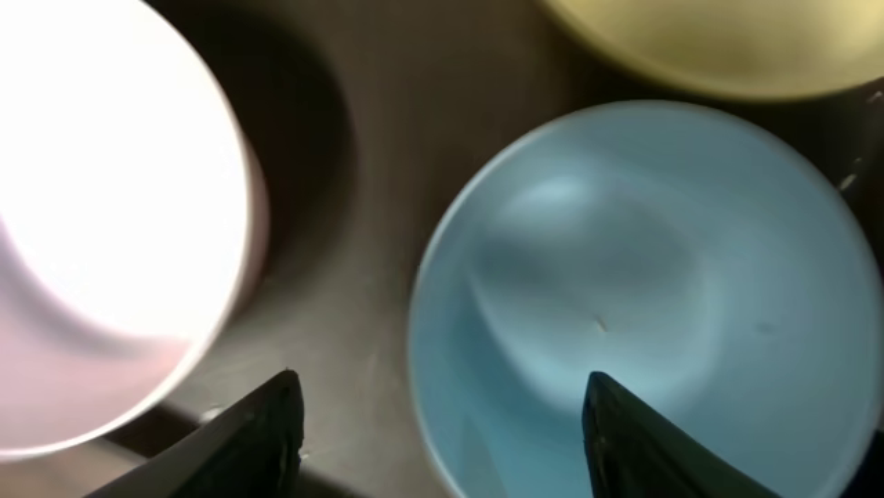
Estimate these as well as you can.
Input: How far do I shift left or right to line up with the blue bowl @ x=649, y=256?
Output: 7.2 cm to the right
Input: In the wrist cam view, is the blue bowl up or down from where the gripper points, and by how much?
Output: 0.5 cm up
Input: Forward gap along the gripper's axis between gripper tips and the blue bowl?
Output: 6.6 cm
